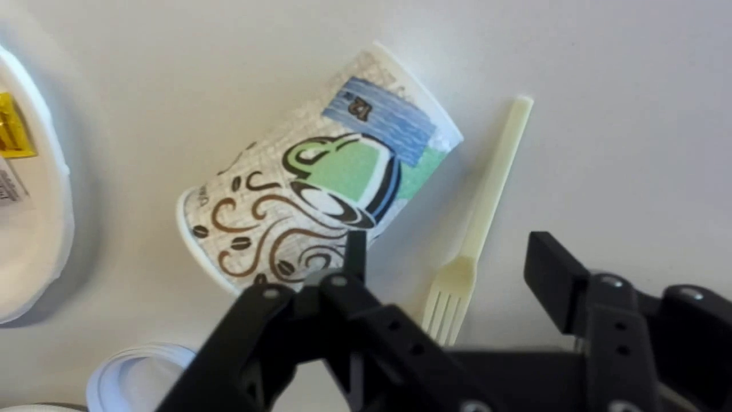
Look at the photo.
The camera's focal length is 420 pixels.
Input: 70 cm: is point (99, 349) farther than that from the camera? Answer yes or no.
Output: no
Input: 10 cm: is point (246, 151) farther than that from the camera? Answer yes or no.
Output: yes
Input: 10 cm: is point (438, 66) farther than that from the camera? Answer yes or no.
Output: yes
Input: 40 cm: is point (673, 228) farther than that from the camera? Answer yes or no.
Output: no
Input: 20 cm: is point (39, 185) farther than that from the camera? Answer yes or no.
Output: yes
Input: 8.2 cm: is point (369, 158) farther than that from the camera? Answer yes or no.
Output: yes
